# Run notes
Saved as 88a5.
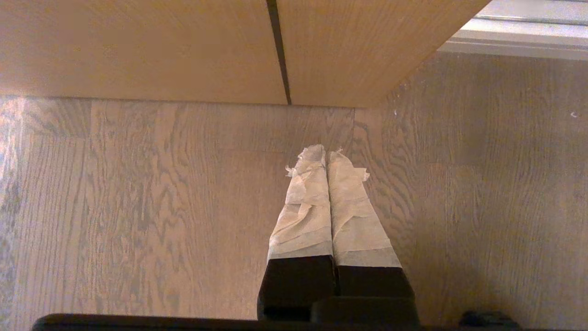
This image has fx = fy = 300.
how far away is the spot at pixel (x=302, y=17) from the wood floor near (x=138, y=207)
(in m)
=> approximately 0.504 m
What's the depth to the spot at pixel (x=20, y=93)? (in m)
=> approximately 0.549 m
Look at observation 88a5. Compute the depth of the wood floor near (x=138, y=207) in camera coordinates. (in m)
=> approximately 0.584 m
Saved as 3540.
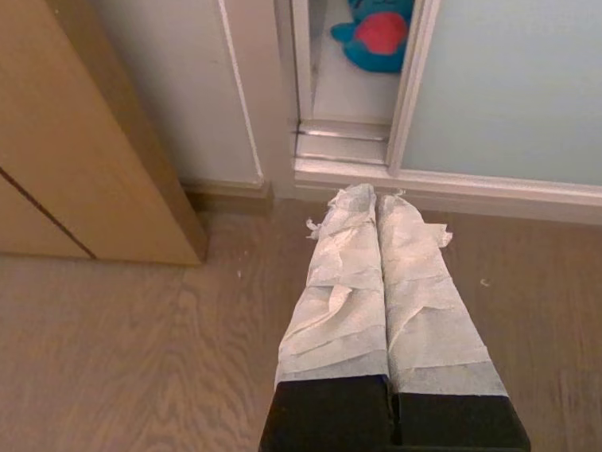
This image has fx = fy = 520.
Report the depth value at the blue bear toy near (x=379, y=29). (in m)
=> approximately 0.738 m
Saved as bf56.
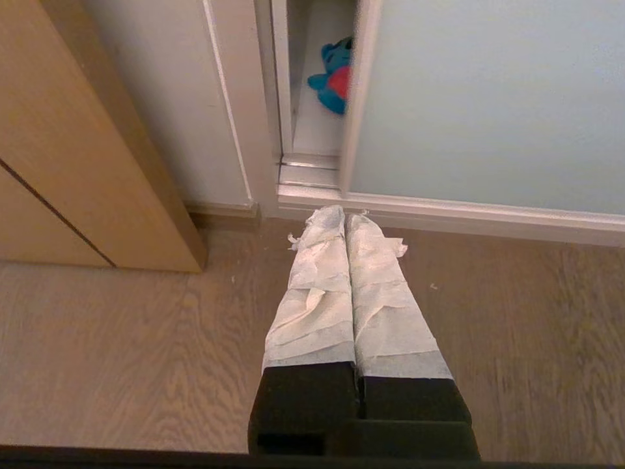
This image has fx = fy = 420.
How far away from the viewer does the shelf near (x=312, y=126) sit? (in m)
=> approximately 0.785 m
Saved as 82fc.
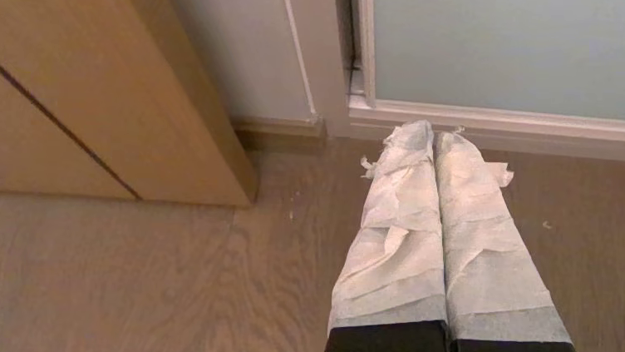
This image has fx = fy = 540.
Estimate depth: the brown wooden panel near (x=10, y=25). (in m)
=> approximately 0.432 m
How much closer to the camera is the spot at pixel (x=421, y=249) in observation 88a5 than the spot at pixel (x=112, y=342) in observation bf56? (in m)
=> 0.099 m
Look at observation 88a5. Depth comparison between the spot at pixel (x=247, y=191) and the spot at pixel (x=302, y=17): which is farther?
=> the spot at pixel (x=247, y=191)
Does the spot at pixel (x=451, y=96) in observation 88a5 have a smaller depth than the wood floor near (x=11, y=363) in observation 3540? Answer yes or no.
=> yes
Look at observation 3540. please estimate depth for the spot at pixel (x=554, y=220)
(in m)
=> approximately 0.758 m
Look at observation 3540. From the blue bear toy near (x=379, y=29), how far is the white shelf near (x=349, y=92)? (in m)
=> approximately 0.099 m
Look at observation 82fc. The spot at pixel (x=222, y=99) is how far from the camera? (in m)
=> approximately 0.702 m
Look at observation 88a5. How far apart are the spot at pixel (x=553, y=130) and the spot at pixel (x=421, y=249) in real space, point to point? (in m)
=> approximately 0.348 m
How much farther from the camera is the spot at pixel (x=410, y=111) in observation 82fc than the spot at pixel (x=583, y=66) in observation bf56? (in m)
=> 0.258 m
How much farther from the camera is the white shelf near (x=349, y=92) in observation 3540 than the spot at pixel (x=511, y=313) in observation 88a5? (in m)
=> 0.193 m
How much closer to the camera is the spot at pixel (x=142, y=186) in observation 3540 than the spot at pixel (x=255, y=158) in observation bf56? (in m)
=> 0.089 m
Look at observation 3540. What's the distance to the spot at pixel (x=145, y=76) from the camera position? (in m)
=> approximately 0.545 m
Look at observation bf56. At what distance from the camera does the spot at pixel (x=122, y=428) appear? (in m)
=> approximately 0.626 m
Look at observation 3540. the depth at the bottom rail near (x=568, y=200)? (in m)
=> approximately 0.716 m
